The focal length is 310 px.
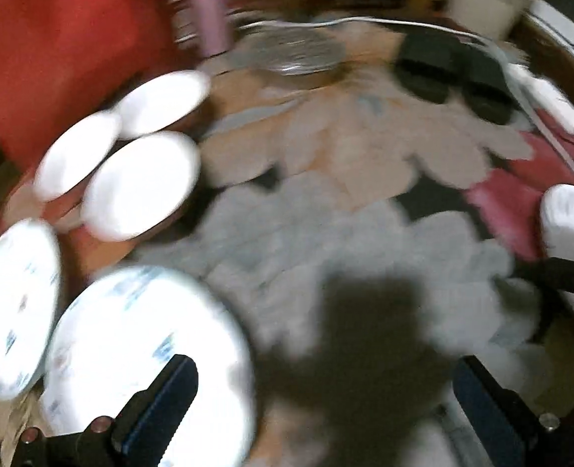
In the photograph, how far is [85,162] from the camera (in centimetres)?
30.9

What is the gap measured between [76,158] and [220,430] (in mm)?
338

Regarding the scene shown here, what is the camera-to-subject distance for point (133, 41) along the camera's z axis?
32.9 cm

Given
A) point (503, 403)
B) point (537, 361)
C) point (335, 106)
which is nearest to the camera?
point (503, 403)

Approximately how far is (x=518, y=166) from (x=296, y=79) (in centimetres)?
30.4

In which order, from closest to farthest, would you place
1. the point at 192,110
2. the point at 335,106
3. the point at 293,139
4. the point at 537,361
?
the point at 537,361
the point at 192,110
the point at 293,139
the point at 335,106

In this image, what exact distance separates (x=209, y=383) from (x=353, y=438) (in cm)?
11.8

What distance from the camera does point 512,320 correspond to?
222 mm

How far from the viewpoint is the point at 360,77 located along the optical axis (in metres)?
0.38

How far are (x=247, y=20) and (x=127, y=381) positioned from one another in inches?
23.19

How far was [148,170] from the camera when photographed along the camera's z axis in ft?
0.92

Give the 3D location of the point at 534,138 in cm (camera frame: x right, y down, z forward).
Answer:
(36.0, -15.9, 33.6)

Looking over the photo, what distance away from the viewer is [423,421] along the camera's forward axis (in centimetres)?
19.1

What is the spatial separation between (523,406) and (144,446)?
108 mm

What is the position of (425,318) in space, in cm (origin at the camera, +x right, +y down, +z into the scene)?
(11.4, 7.0, 23.1)

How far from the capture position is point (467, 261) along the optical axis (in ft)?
0.83

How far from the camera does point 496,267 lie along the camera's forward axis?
0.25m

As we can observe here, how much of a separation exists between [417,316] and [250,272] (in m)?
0.14

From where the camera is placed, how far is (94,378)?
0.683 feet

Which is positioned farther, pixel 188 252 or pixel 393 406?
pixel 188 252

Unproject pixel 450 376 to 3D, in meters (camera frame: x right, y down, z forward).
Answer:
(0.132, 0.115, 0.206)

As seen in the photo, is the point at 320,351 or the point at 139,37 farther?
the point at 139,37

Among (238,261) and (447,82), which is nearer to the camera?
(238,261)
